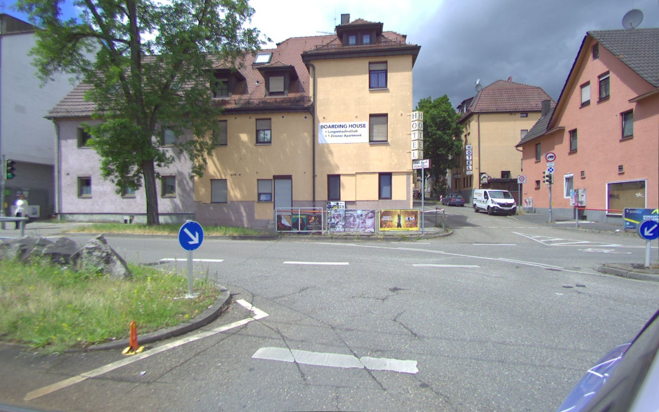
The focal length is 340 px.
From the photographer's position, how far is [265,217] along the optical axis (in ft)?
57.7

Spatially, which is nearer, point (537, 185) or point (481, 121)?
point (537, 185)

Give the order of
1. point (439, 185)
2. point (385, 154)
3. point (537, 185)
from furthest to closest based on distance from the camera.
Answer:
1. point (439, 185)
2. point (537, 185)
3. point (385, 154)

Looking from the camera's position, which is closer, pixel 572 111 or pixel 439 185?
pixel 572 111

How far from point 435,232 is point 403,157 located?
4098mm

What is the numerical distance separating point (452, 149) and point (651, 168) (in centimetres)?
2462

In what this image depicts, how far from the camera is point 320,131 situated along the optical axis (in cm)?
1718

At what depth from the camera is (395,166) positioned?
16.8 meters

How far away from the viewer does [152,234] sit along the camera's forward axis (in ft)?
43.7

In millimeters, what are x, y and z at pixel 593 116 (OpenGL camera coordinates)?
(16055, 4939, -20365)

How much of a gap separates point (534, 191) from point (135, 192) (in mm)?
28782

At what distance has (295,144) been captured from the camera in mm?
17364

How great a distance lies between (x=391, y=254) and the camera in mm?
9139

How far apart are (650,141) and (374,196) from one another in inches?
528

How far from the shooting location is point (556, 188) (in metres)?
24.5

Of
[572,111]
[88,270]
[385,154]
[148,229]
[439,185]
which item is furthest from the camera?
[439,185]

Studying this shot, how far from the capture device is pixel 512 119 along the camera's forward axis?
4011cm

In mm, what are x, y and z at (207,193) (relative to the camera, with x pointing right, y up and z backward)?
(-6196, 454, -17947)

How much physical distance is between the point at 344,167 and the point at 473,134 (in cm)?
3014

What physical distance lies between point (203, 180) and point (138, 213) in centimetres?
410

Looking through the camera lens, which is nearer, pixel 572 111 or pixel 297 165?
pixel 297 165

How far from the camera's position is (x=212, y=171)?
58.7 feet

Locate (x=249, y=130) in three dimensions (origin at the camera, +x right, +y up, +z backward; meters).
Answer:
(-3.92, 3.57, -17.61)
